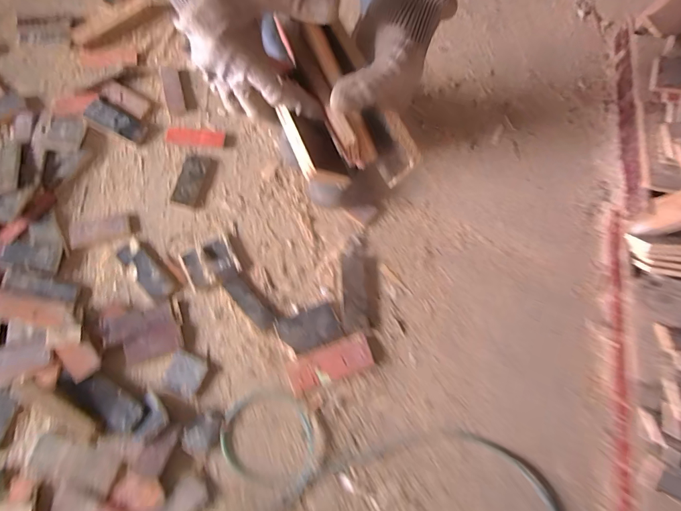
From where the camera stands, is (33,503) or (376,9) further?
(33,503)

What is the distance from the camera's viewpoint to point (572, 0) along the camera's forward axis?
1.155 meters

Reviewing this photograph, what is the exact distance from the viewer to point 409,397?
0.885 m

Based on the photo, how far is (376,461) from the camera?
84.8 centimetres

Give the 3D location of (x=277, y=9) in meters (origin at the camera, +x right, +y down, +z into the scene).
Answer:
(-0.047, -0.184, 0.284)

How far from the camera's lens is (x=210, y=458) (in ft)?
2.776

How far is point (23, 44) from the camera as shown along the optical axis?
1108mm

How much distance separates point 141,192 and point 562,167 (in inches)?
44.22

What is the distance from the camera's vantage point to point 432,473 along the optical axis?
0.846 m

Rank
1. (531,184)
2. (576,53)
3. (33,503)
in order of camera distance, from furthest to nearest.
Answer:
(576,53), (531,184), (33,503)

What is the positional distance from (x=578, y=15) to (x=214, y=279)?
130.3 cm

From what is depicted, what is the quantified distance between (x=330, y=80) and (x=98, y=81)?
108.0 centimetres

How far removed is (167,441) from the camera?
2.716 feet

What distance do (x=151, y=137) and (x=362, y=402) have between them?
891 mm

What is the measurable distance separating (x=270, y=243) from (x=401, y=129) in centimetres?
69.5

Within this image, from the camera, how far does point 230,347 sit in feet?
2.981

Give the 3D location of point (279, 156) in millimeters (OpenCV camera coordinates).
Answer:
(-167, -272, 1042)

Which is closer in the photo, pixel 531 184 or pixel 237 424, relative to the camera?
pixel 237 424

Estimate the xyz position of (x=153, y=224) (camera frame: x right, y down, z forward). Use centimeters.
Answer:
(-48.9, -8.1, 98.9)

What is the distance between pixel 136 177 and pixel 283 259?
1.519ft

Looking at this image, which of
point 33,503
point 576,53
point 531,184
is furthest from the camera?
point 576,53

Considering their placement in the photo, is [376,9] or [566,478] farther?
[566,478]

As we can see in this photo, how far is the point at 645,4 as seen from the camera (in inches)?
43.60
